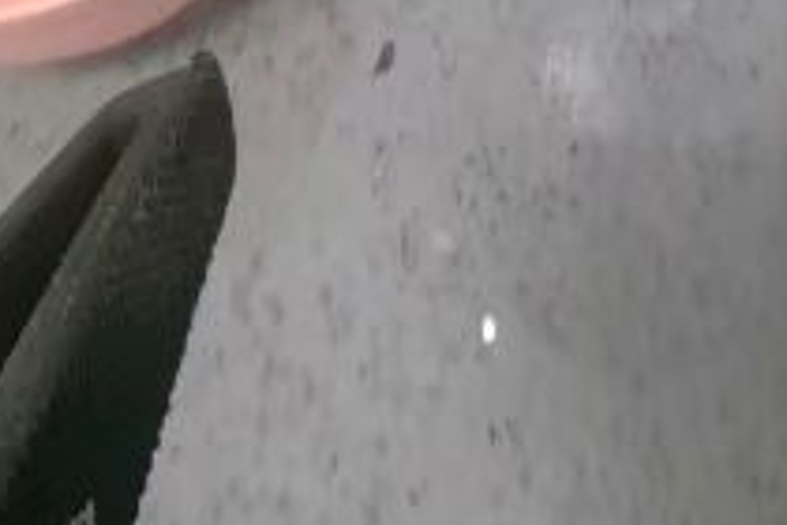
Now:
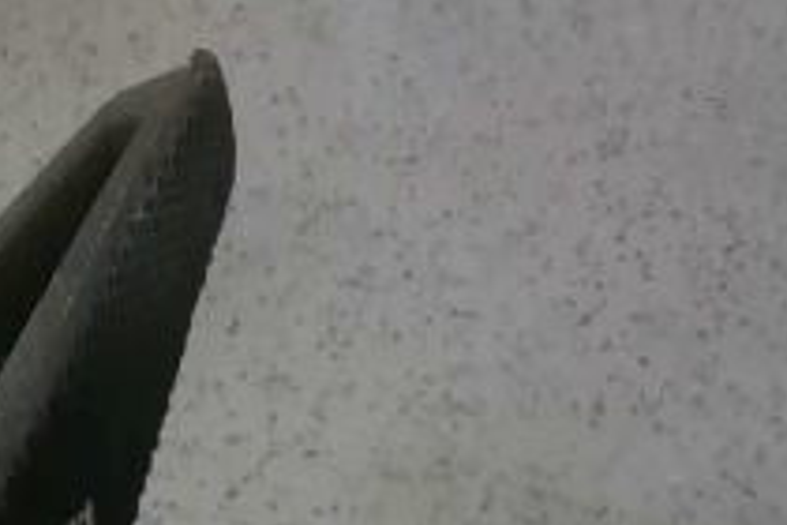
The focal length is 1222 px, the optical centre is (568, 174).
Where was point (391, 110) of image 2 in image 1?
[631, 483]
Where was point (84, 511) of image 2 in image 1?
on the gripper
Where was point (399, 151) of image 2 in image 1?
out of view
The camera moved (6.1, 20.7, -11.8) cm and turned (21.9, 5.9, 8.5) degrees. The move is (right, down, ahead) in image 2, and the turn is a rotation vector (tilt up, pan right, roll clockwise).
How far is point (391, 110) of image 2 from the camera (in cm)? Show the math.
Same point in image 1: (631, 483)
Lens distortion: small
Corrected for the turn = (631, 483) rotated by (-21.9, -5.9, -8.5) degrees = (597, 1055)
Shift in y = 1055 − 110 = 945 px
Pixels from centre = 1055 − 174 = 881 px
Depth = (focal length × move down − pixels from centre × move ahead) ÷ shift = (1222 × 20.7 − 881 × (-11.8)) ÷ 945 = (25295.4 − (-10395.8)) ÷ 945 = 35691.2 ÷ 945 = 37.8 cm
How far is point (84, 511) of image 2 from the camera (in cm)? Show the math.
Same point in image 1: it moves with the camera, so can't triangulate
Depth by eye ≈ 8.6 cm
